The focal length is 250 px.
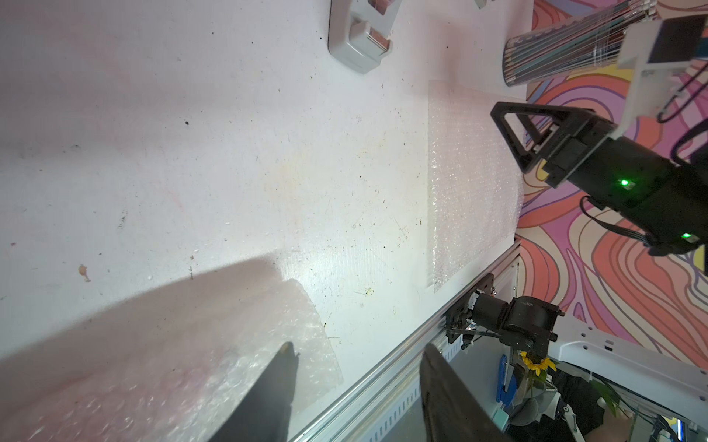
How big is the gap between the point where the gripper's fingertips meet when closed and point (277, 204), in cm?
15.8

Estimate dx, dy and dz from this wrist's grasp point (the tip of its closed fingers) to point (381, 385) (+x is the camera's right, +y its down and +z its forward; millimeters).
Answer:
(40, 185, 274)

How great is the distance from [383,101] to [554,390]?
1.336 m

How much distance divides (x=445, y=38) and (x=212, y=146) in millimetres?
342

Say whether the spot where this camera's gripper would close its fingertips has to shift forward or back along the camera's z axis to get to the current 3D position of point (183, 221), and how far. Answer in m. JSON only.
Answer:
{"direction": "forward", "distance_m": 0.084}

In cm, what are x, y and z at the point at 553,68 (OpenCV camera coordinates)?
(35.3, -24.8, 43.7)

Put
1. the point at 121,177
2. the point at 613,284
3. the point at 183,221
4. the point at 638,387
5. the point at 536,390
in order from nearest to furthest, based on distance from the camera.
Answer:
the point at 121,177, the point at 183,221, the point at 638,387, the point at 613,284, the point at 536,390

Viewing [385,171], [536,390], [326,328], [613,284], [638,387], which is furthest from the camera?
[536,390]

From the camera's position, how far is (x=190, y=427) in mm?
149

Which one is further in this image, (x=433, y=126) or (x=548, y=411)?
(x=548, y=411)

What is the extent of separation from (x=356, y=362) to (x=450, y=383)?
0.945ft

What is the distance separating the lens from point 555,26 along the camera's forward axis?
0.425 m

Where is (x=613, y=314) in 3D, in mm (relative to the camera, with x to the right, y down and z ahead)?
(626, 220, 596)

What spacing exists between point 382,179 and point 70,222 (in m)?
0.263

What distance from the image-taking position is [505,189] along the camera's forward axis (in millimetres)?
578

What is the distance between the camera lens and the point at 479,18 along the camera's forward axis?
1.311ft

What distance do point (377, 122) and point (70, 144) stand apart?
247mm

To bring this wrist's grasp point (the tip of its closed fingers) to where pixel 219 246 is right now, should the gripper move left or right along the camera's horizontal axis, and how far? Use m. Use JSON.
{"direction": "left", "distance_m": 0.107}

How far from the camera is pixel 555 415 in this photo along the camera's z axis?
107.4 centimetres

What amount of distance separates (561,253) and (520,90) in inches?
15.93

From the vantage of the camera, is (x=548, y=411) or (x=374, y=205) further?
(x=548, y=411)

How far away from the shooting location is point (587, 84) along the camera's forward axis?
21.48 inches

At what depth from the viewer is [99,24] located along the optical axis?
0.140 m

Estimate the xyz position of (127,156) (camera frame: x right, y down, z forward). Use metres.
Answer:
(-0.142, -0.036, 0.155)

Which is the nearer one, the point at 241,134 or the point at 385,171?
the point at 241,134

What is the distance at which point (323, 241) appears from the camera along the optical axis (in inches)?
10.33

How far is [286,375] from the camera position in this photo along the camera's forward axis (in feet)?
0.267
